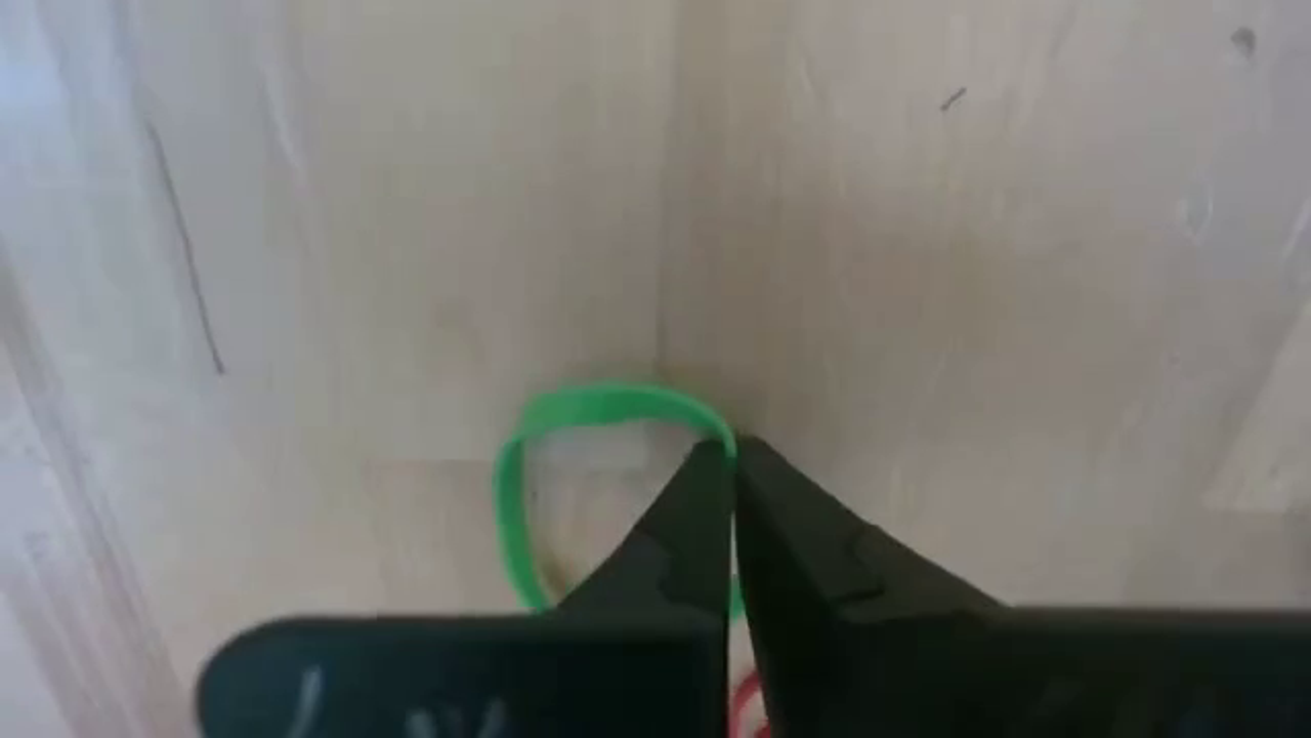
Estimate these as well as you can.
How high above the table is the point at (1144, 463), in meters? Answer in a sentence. The point at (1144, 463) is 0.000 m above the table.
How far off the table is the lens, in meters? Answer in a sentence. The camera is 0.079 m above the table.
